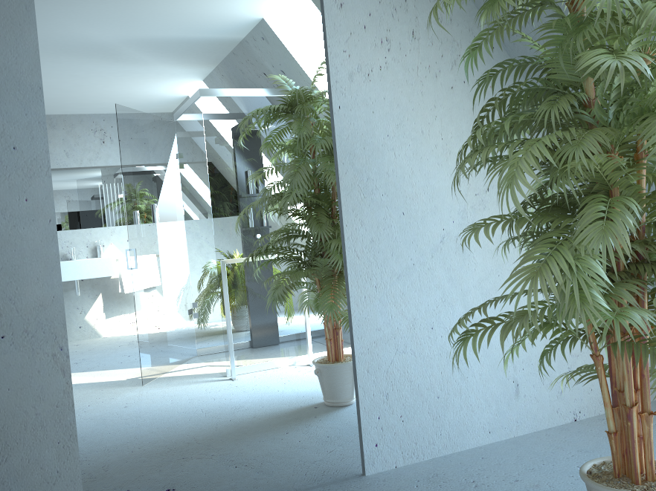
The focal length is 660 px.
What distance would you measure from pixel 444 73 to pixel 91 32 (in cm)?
148

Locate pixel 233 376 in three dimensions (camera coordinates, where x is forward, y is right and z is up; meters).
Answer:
(2.56, -0.37, -0.51)

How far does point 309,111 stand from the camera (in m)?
2.69

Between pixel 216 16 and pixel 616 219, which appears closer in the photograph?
pixel 616 219

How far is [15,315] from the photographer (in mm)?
2241

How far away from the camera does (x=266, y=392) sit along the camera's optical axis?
8.58ft

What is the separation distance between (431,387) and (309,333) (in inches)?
24.5

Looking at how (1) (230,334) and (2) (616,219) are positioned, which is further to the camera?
(1) (230,334)

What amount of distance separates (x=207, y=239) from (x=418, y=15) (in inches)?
53.1

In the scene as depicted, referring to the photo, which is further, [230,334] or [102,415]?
[230,334]

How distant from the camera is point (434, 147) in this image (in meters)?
2.91

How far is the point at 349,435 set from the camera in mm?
2758

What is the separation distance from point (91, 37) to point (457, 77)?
155cm

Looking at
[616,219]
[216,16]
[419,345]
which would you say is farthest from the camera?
[419,345]

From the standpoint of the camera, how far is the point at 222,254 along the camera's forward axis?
254 centimetres

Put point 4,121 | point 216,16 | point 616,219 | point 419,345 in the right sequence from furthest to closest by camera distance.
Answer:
point 419,345 > point 216,16 > point 4,121 > point 616,219

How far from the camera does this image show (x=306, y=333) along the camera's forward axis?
8.80 feet

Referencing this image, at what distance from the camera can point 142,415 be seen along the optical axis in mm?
2426

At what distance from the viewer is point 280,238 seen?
8.65 feet

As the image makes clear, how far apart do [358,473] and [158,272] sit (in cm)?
119

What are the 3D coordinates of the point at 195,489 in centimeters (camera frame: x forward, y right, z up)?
(250, -50, -92)

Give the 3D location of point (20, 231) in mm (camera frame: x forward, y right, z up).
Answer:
(2245, -1052, 48)

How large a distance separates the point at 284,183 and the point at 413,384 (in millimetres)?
1033
